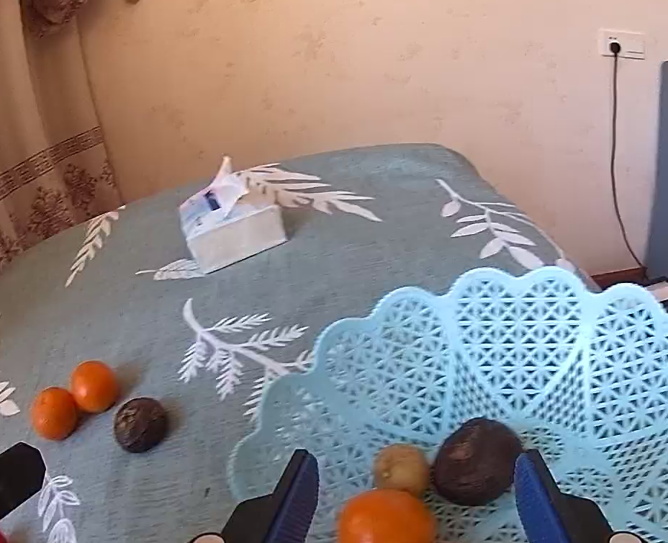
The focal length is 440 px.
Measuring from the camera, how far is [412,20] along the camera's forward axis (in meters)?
1.044

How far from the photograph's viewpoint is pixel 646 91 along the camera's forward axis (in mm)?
1094

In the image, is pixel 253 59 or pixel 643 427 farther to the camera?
pixel 253 59

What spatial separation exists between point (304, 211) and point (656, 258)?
1397 mm

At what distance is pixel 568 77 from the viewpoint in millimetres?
1099

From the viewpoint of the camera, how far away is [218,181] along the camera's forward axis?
0.499 meters

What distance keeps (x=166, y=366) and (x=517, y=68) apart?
1.197 meters

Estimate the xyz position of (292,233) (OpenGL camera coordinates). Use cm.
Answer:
(-4.3, 3.9, -45.4)

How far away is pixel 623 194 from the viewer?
4.123ft

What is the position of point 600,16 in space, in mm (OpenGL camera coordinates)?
(737, 821, -1004)

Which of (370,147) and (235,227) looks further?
(370,147)

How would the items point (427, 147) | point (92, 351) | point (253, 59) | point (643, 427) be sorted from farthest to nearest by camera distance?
point (253, 59)
point (427, 147)
point (92, 351)
point (643, 427)

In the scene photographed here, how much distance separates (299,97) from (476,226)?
890mm

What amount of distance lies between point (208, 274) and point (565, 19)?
4.031 ft

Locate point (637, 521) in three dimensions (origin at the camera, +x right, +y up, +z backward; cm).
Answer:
(12.3, -10.0, -12.9)

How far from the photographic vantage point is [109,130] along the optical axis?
1.130 meters

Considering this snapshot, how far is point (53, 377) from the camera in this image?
0.339 m

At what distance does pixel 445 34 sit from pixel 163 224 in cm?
92.0

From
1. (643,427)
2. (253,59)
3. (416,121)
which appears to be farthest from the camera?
(416,121)

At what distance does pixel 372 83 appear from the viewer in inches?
44.25

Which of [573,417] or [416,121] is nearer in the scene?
[573,417]

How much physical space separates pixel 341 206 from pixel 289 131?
0.758 metres

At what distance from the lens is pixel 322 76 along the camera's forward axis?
3.643 ft
